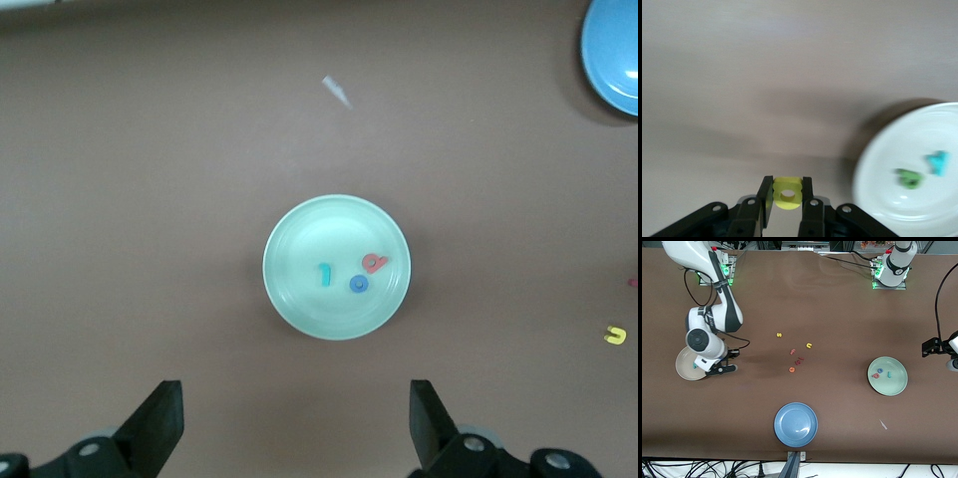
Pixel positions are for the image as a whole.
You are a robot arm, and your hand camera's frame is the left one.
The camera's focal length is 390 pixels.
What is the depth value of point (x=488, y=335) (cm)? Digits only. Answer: 55.7
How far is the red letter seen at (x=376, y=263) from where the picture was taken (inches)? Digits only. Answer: 21.0
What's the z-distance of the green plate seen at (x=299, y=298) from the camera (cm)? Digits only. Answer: 53.9
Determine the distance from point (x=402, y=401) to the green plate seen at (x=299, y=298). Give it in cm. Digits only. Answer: 21.9
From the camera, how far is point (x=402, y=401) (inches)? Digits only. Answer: 22.4
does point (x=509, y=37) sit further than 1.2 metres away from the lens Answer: no
